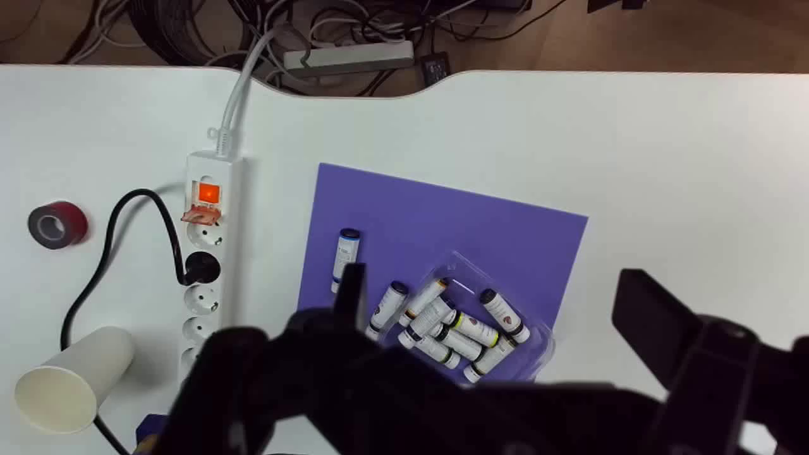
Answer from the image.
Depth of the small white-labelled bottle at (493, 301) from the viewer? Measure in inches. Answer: about 22.1 inches
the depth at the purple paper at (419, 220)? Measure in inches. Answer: about 21.8 inches
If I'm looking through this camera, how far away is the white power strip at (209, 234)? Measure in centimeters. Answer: about 53.1 centimeters
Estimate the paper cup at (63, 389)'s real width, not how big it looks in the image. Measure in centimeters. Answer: about 7.7 centimeters
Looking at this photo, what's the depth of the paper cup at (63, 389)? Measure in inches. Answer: about 20.4 inches
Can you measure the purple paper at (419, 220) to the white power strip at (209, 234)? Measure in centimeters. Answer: about 24.3 centimeters
